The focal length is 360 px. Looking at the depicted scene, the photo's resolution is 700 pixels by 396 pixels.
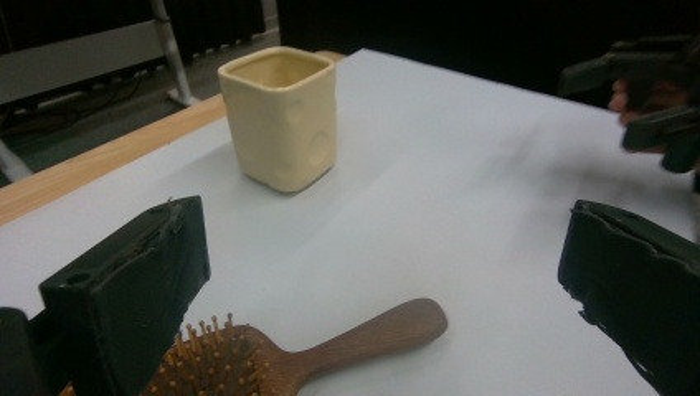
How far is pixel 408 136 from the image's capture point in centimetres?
43.3

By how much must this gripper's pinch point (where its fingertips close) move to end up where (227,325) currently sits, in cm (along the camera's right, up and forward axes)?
(-8.4, -7.1, 10.3)

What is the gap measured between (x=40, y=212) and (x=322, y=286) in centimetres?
27.5

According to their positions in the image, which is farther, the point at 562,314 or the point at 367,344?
the point at 562,314

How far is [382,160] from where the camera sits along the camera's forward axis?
0.393m

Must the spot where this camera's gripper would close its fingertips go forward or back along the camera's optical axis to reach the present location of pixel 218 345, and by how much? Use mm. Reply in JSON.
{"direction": "forward", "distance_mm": 91}

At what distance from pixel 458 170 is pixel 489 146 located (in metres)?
0.068

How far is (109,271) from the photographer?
0.188 feet

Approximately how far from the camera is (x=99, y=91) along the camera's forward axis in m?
1.864

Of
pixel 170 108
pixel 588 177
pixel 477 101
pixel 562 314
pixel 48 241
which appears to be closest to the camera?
pixel 562 314

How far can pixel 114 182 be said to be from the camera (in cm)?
36.1

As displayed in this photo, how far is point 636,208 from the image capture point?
34.2 cm

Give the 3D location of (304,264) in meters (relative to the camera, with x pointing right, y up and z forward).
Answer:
(-0.035, -0.054, 0.285)

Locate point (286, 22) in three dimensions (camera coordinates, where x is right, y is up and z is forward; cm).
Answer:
(-18.8, 53.4, 108.4)

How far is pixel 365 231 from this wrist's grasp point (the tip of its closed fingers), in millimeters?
202

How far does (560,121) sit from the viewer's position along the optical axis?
0.468m

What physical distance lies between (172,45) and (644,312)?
1936 millimetres

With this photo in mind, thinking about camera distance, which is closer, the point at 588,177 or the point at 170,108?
the point at 588,177

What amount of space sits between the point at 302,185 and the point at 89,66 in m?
1.613

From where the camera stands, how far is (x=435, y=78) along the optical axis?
1.852ft

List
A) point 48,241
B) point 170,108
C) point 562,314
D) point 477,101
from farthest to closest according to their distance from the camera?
point 170,108 > point 477,101 > point 48,241 > point 562,314

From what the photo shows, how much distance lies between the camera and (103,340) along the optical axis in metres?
0.055

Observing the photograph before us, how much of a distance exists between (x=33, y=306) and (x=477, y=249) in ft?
1.111

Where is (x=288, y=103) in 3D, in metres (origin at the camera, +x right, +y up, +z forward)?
(-0.047, 0.074, 0.281)

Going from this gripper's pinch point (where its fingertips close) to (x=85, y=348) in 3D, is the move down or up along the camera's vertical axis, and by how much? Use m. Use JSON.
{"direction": "down", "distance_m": 0.017}

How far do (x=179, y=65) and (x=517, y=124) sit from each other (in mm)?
1692

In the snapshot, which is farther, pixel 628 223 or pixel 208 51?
pixel 208 51
